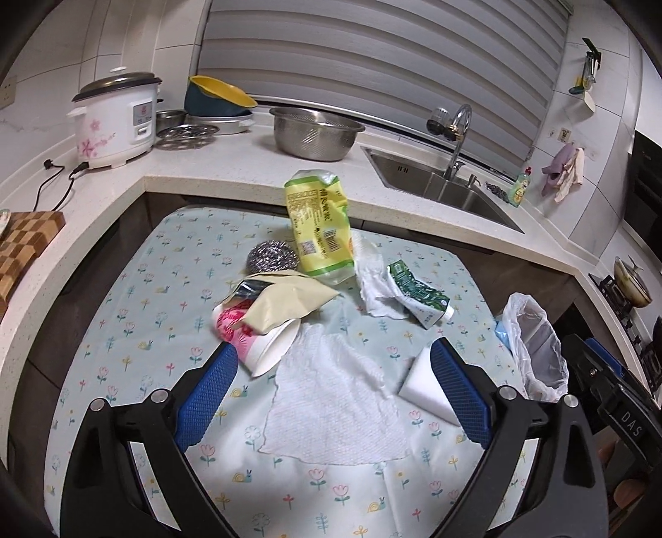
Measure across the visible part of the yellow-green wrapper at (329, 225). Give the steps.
Actual size: about 8.4 cm
Opposite edges: (293, 231), (349, 222)
Apparent size = sqrt((349 - 293)^2 + (231 - 222)^2) = 57 px
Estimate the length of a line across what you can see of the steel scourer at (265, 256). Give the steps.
Actual size: about 7.4 cm
Opposite edges: (246, 259), (296, 253)
Apparent size = sqrt((296 - 246)^2 + (259 - 253)^2) = 50 px
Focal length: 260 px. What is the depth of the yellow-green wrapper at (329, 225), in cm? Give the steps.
Distance from the camera = focal length * actual size / apparent size = 260 * 8.4 / 57 = 38.3 cm
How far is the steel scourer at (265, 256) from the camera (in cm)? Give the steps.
Distance from the camera = focal length * actual size / apparent size = 260 * 7.4 / 50 = 38.5 cm
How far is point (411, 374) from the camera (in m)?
0.27
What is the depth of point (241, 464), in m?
0.18
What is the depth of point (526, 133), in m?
0.91
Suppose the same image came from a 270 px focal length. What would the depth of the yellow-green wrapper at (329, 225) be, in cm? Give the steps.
Distance from the camera = focal length * actual size / apparent size = 270 * 8.4 / 57 = 39.8 cm
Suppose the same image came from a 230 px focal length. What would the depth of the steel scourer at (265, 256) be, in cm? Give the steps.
Distance from the camera = focal length * actual size / apparent size = 230 * 7.4 / 50 = 34.0 cm
